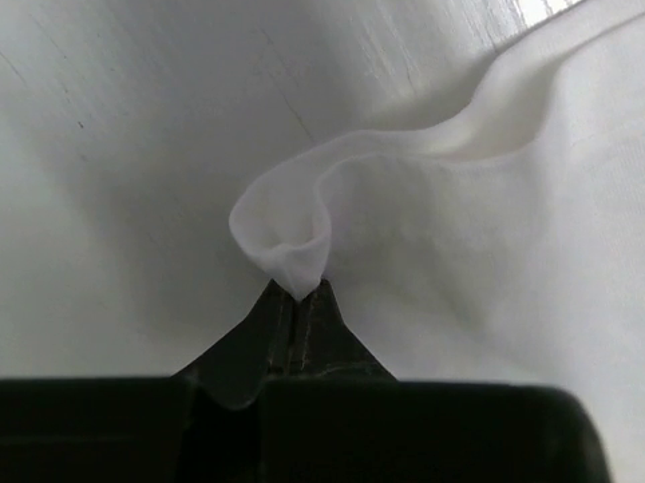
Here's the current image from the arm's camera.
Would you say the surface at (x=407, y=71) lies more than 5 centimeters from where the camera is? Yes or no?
yes
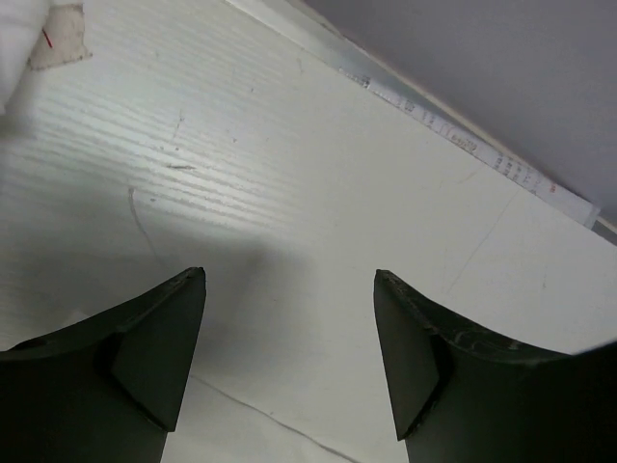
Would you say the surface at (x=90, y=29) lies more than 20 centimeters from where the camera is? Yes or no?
no
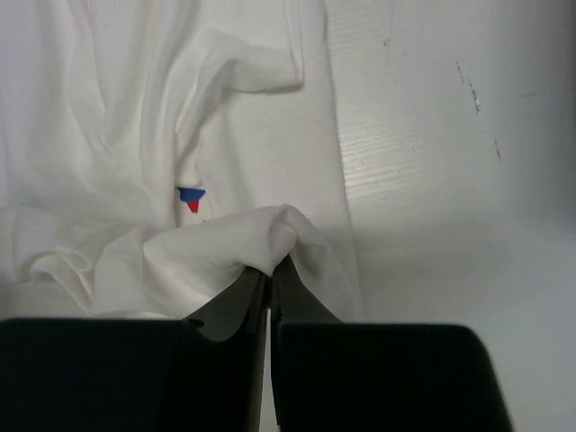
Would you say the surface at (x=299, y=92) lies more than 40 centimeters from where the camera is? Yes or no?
no
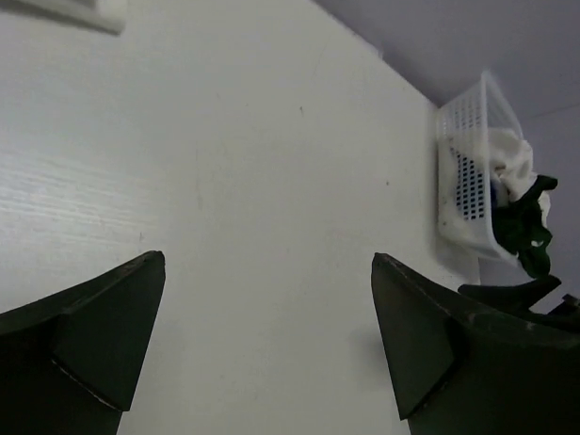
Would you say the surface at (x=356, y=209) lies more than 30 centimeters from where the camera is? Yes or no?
yes
